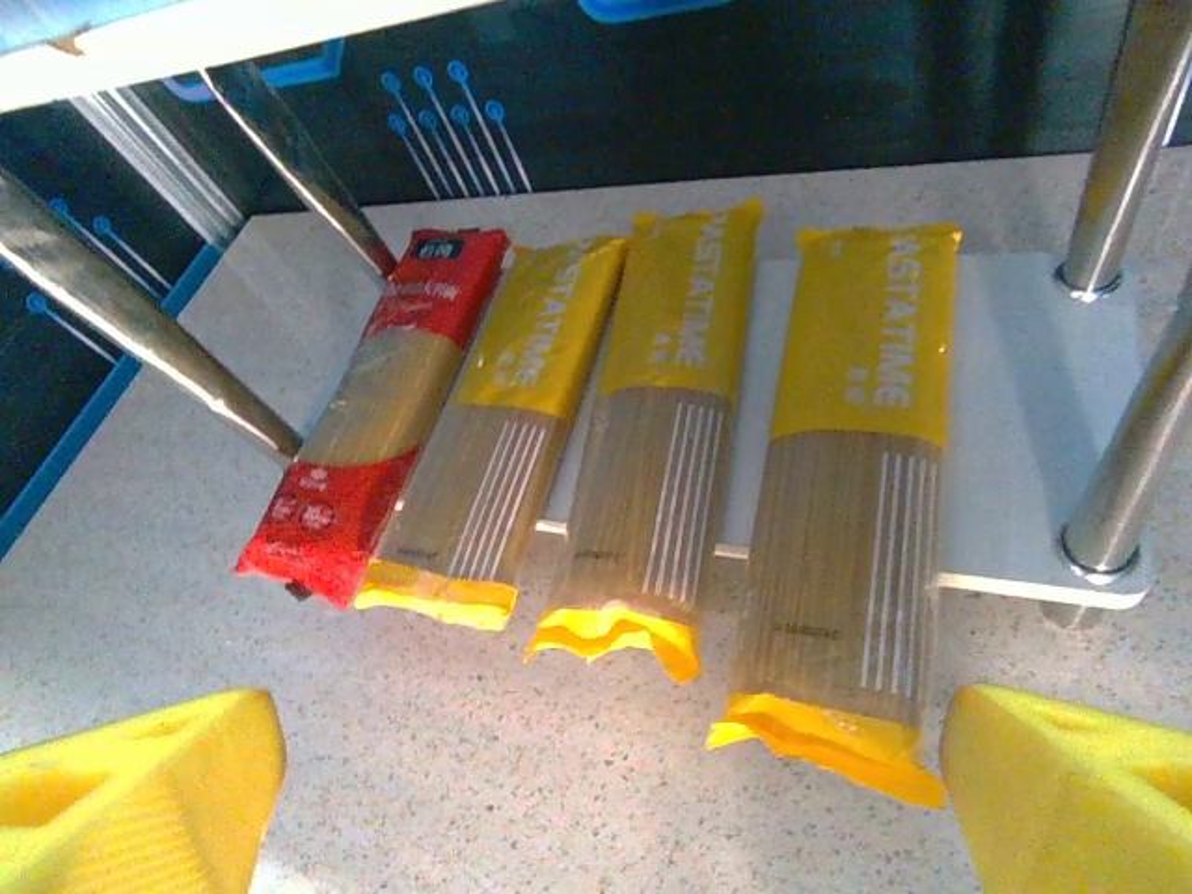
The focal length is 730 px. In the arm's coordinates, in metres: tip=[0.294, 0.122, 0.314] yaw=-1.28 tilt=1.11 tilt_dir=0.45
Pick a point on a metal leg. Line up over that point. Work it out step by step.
Metal leg: at (40, 246)
Spot straight below the gripper: below the image
Gap right in the image ≈ -0.289 m
Gap up in the image ≈ 0.254 m
Image right, in the arm's axes = (cos(yaw), sin(yaw)) = (cos(-1.28), sin(-1.28)) = (0.287, -0.958)
Image up, in the arm's axes = (-sin(yaw), cos(yaw)) = (0.958, 0.287)
Move = gap right × image right + gap up × image up = -0.289 × (0.287, -0.958) + 0.254 × (0.958, 0.287) = (0.160, 0.350) m
Target = tip + move = (0.294, 0.122) + (0.160, 0.350) = (0.454, 0.472) m
Length of the move = √(0.160² + 0.350²) = 0.385 m
Already lined up (within 0.02 m)? 0.385 ≥ 0.02, so no
